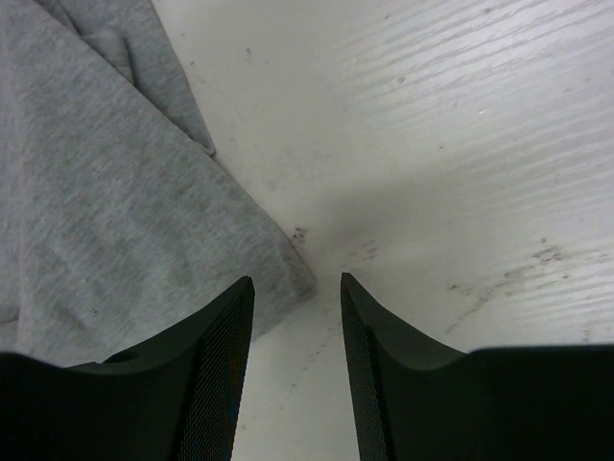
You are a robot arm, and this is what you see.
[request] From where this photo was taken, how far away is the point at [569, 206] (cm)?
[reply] 13.2
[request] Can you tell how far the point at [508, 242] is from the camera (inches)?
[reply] 5.5
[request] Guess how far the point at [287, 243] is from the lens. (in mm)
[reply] 170
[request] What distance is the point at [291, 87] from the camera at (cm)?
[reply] 15.2
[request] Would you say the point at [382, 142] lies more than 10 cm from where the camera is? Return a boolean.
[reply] True
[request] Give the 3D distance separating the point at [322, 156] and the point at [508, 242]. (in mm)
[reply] 79
